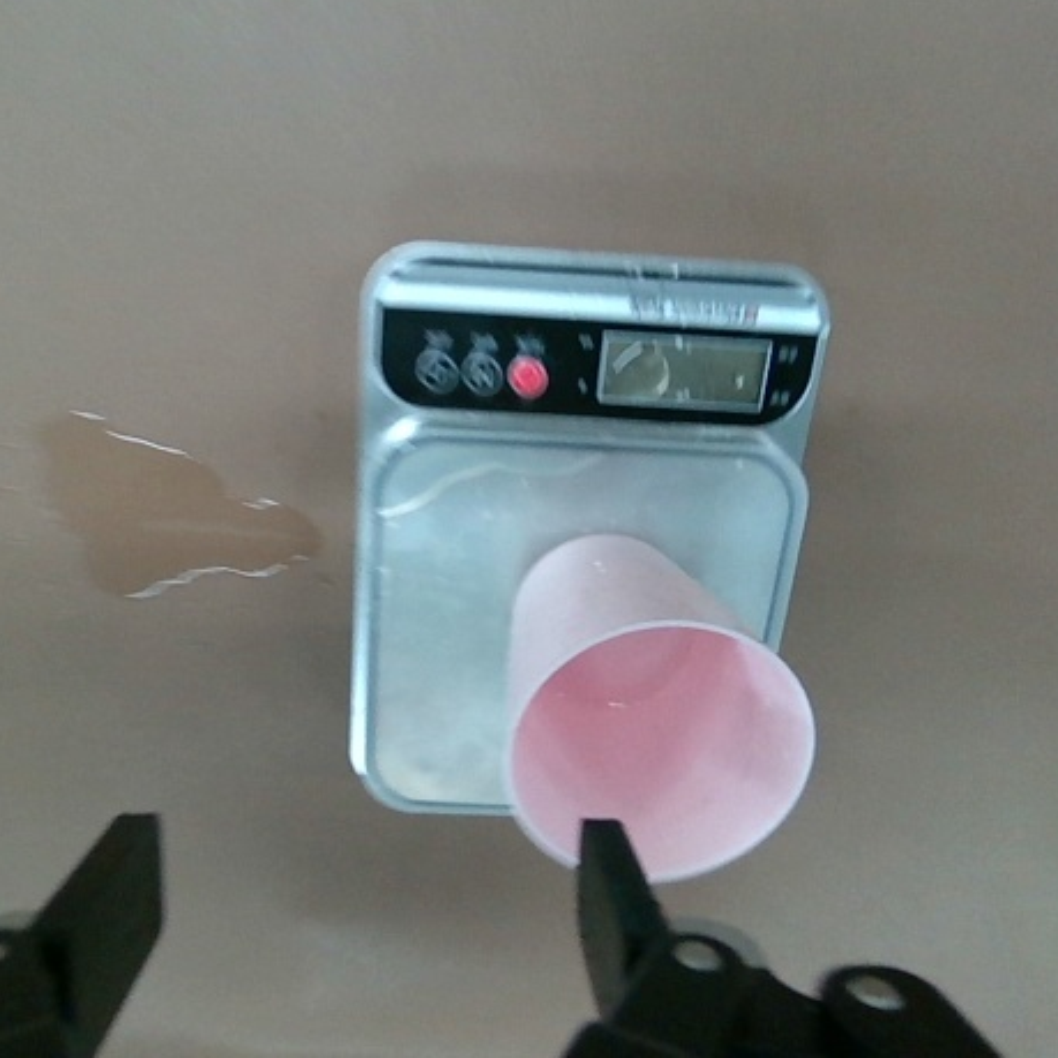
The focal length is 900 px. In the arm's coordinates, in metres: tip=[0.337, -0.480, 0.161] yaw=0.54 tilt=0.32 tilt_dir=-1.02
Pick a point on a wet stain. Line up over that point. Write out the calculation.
Wet stain: at (155, 517)
Spot straight below the gripper: (392, 534)
Gap right in the picture ≈ -0.087 m
Gap up in the picture ≈ -0.005 m
Picture right, in the arm's axes = (cos(yaw), sin(yaw)) = (cos(0.54), sin(0.54)) = (0.858, 0.514)
Picture up, in the arm's axes = (-sin(yaw), cos(yaw)) = (-0.514, 0.858)
Move = gap right × picture right + gap up × picture up = -0.087 × (0.858, 0.514) + (-0.005) × (-0.514, 0.858) = (-0.072, -0.049) m
Goal = tip + move = (0.337, -0.480) + (-0.072, -0.049) = (0.265, -0.529) m
Distance to move = √((-0.072)² + (-0.049)²) = 0.087 m
Already lined up (within 0.02 m)? 0.087 ≥ 0.02, so no
